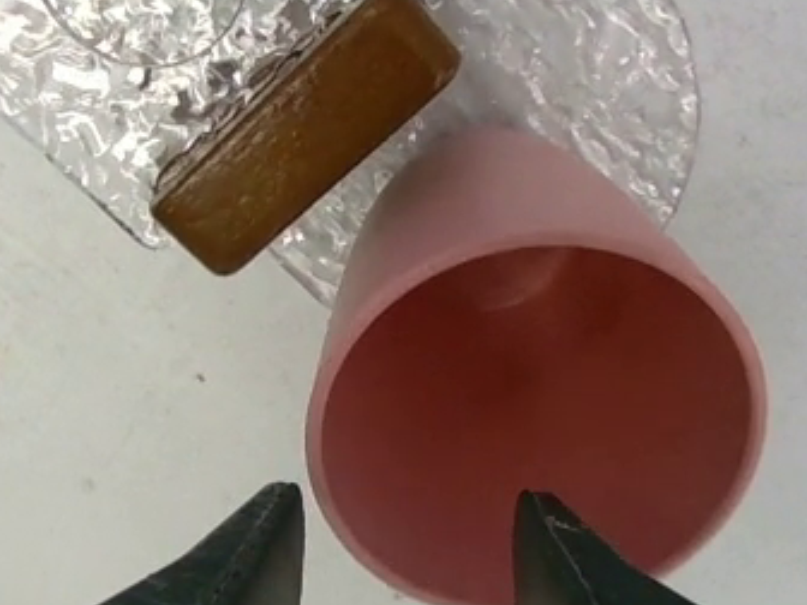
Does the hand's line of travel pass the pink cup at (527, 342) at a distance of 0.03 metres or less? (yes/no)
No
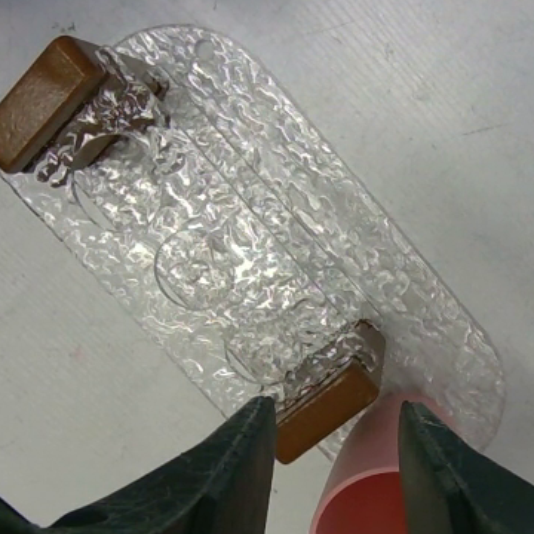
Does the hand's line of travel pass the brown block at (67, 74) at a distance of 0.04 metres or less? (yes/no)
No
